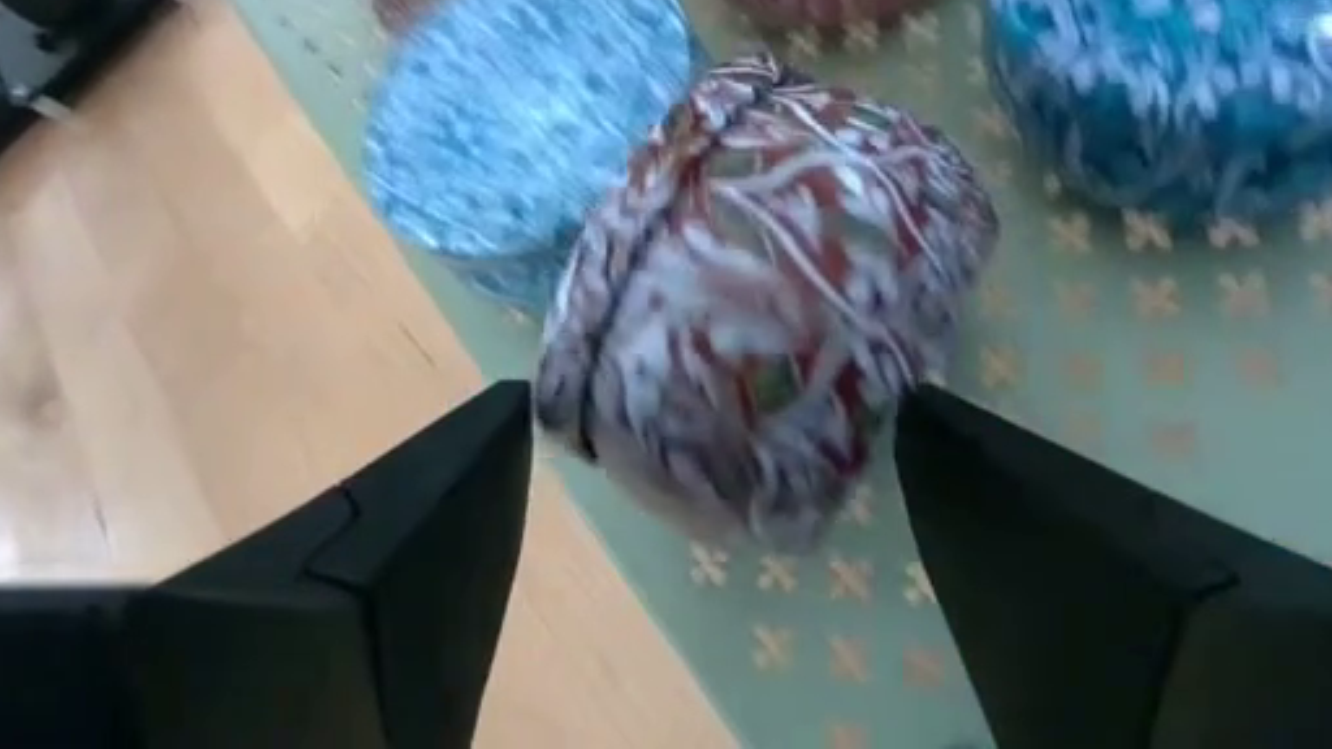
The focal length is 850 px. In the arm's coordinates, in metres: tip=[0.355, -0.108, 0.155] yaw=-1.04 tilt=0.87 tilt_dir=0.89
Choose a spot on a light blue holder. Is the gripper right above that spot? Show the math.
Light blue holder: at (532, 100)
Going straight down, the gripper lands at: (725, 421)
Error right in the image ≈ -0.029 m
Error up in the image ≈ 0.055 m
Image right, in the arm's axes = (cos(yaw), sin(yaw)) = (cos(-1.04), sin(-1.04)) = (0.506, -0.862)
Image up, in the arm's axes = (-sin(yaw), cos(yaw)) = (0.862, 0.506)
Move = error right × image right + error up × image up = -0.029 × (0.506, -0.862) + 0.055 × (0.862, 0.506) = (0.033, 0.053) m
Target = tip + move = (0.355, -0.108) + (0.033, 0.053) = (0.388, -0.055) m
Distance to move = √(0.033² + 0.053²) = 0.062 m
Lined up (within 0.02 m)? 0.062 ≥ 0.02, so no
